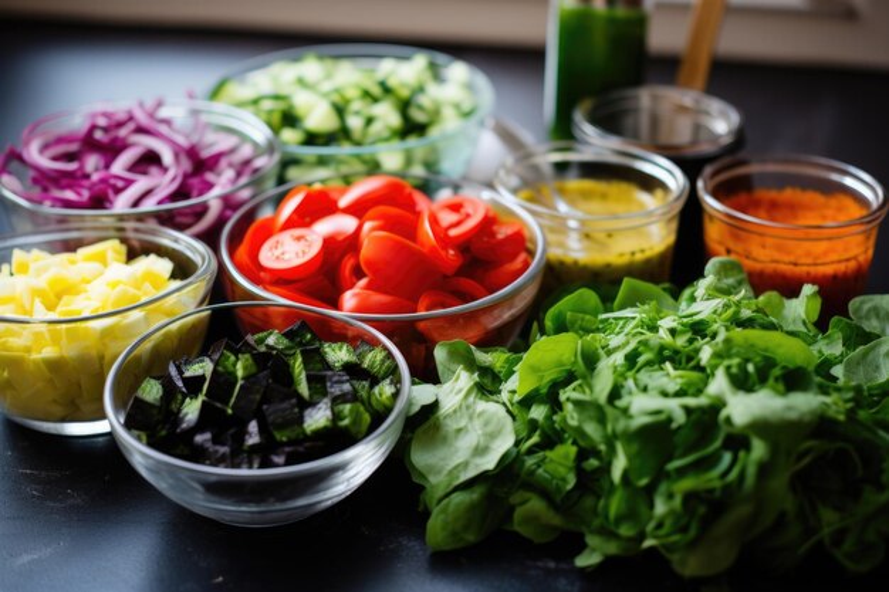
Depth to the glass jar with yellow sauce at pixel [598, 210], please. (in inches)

32.9 in.

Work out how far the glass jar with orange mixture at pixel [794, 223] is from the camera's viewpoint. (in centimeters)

79.2 cm.

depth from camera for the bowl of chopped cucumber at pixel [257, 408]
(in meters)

0.649 m.

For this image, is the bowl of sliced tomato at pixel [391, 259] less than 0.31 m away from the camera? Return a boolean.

False

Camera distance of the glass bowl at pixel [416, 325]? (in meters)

0.708 m.

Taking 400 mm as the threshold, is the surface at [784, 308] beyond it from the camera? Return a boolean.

True

